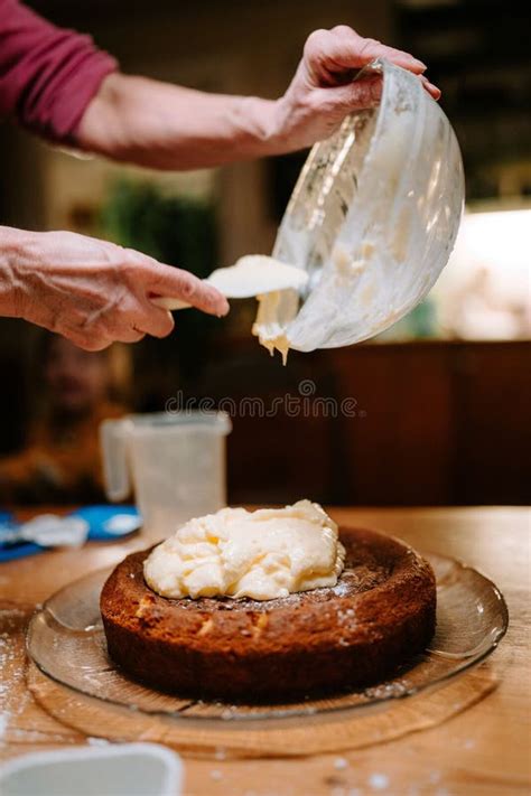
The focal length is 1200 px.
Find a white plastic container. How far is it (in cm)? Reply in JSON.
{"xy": [167, 466], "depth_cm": 119.4}
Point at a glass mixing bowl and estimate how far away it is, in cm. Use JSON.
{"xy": [368, 219], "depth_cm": 83.5}
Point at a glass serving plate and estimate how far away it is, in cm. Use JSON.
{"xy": [98, 674], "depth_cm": 83.3}
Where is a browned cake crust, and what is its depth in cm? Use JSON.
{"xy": [276, 629], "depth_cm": 78.5}
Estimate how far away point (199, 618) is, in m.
0.801
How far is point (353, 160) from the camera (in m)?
0.987
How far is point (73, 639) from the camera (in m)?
0.885
